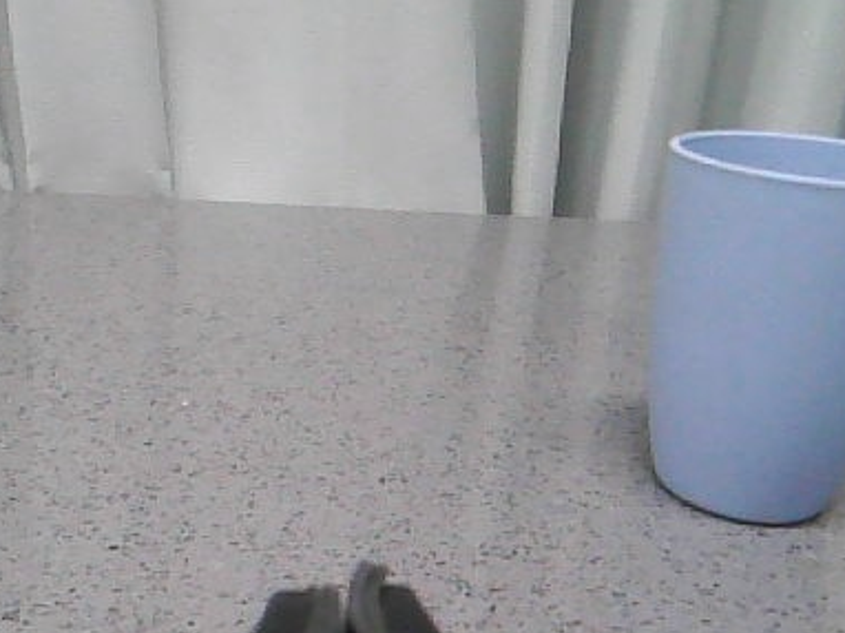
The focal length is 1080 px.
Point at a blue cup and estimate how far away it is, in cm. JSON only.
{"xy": [797, 240], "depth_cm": 28.2}
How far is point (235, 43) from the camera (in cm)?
64.1
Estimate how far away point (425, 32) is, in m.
0.628
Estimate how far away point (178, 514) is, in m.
0.315
